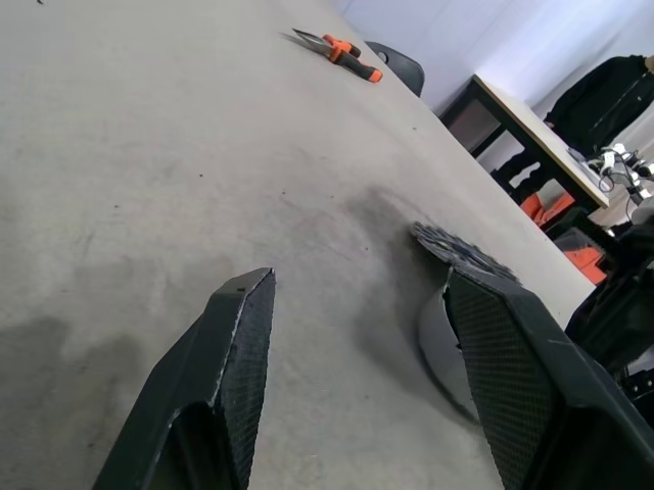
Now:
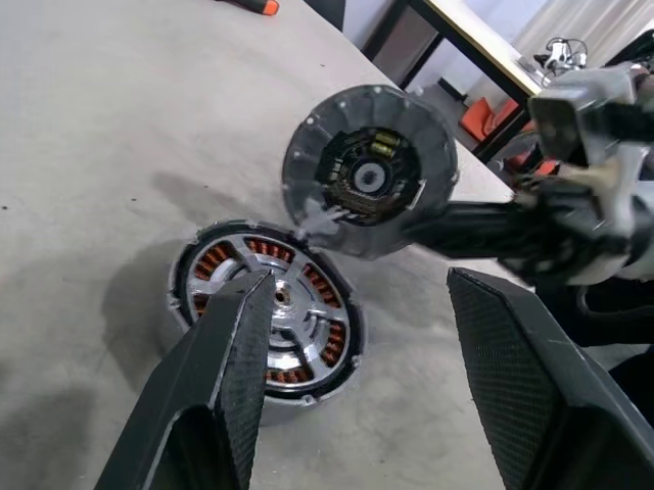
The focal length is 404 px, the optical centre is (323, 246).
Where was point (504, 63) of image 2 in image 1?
[562, 159]
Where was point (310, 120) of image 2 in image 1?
moved
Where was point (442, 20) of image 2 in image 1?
[507, 114]
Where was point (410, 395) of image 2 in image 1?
hidden
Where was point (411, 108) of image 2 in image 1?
moved
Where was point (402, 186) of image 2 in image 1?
moved
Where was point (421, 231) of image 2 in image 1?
moved
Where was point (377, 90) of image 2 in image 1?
moved
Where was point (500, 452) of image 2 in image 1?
on the gripper
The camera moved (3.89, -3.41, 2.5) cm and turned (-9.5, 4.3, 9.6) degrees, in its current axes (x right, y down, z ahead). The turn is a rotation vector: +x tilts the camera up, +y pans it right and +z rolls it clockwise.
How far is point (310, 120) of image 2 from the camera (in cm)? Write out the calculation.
Same point in image 1: it moved, so can't triangulate
Estimated depth ≈ 16.6 cm
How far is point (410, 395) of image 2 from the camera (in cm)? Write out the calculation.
Same point in image 1: hidden, so can't triangulate
Estimated depth ≈ 17.1 cm
